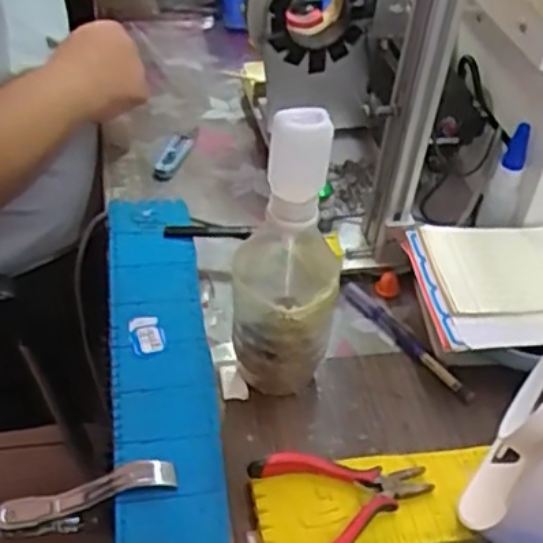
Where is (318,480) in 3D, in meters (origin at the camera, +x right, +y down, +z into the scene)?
(0.031, 0.139, 0.509)

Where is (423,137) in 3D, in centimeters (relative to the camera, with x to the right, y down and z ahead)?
(11.3, -9.9, 59.0)

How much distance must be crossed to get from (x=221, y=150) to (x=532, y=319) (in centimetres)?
39.0

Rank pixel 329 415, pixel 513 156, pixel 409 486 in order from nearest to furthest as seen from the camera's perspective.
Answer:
pixel 409 486 < pixel 329 415 < pixel 513 156

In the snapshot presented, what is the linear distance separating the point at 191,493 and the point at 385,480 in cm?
12.7

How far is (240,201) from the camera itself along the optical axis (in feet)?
2.585

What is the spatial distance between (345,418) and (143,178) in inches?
14.75

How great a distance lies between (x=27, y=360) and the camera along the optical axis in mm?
766

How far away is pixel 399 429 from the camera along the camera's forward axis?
1.876 ft

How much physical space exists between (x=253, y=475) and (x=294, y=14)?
17.57 inches

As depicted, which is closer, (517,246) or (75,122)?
(517,246)

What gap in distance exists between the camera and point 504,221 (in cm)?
67.8

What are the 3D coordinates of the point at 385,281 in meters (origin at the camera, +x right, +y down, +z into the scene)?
(0.098, 0.009, 0.678)

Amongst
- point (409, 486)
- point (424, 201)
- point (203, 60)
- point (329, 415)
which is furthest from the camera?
point (203, 60)

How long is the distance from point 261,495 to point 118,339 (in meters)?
0.168

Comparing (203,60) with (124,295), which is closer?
(124,295)

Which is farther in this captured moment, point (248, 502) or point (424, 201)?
point (424, 201)

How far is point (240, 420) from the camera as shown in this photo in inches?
22.66

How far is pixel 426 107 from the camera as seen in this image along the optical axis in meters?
0.572

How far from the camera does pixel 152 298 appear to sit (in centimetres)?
62.5

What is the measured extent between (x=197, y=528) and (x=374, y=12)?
0.501m

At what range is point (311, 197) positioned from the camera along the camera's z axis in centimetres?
48.2

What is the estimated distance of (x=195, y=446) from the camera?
1.697ft
